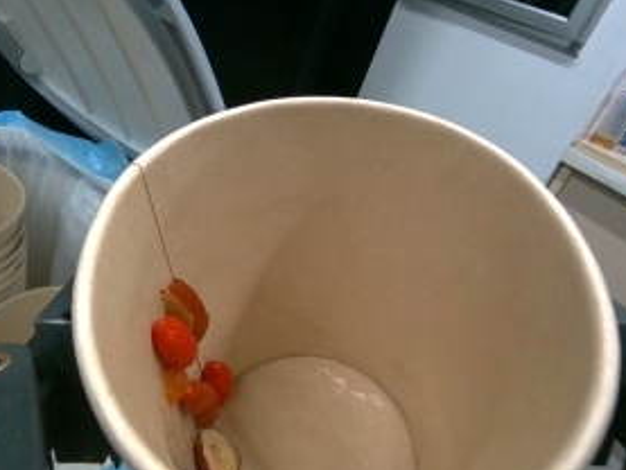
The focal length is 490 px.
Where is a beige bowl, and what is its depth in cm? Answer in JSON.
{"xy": [376, 249], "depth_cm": 12.6}
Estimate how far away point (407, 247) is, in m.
0.12
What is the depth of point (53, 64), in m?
0.27
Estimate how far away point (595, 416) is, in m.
0.06
